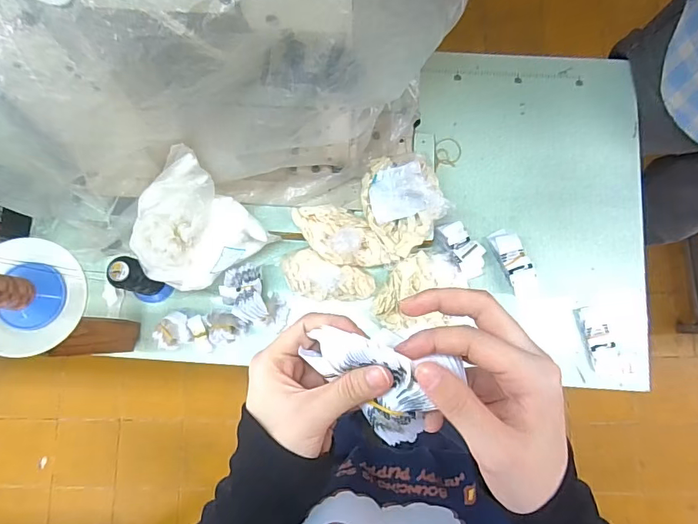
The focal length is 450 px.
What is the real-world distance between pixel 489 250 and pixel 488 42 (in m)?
1.149

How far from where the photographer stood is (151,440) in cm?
132.8

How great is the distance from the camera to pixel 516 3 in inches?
61.18

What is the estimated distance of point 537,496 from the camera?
0.229 m

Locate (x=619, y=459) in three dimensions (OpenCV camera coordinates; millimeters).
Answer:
(774, 565, 1300)

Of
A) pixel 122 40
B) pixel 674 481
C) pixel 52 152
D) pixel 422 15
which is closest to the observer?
pixel 122 40

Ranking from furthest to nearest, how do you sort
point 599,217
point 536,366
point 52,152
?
point 599,217, point 52,152, point 536,366

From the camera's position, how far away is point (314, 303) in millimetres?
702

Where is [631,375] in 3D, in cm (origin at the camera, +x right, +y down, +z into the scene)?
(41.4, 16.6, 66.7)

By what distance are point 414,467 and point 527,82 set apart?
647 mm

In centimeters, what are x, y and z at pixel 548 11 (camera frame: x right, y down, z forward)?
(68.4, -86.1, 156.1)

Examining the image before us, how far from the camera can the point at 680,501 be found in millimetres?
1310

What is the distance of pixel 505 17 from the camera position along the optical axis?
1.550m

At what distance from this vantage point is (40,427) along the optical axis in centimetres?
131.6

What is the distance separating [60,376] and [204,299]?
0.978 metres

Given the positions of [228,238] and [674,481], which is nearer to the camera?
[228,238]

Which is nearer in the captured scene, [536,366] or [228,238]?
[536,366]

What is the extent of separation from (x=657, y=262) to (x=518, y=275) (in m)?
1.049

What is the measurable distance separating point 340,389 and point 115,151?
1.487 feet

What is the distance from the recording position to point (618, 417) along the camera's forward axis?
1.318 metres

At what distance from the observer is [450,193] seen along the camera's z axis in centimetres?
72.0

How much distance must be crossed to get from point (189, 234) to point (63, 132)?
174mm

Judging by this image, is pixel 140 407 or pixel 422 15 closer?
pixel 422 15
